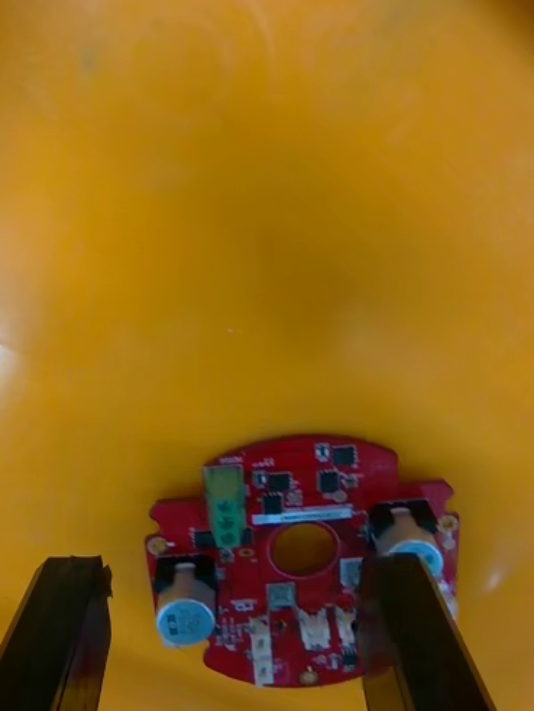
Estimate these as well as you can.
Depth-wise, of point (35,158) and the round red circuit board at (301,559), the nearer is point (35,158).
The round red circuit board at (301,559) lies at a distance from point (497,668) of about 4 inches.
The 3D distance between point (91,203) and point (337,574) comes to 5 inches.
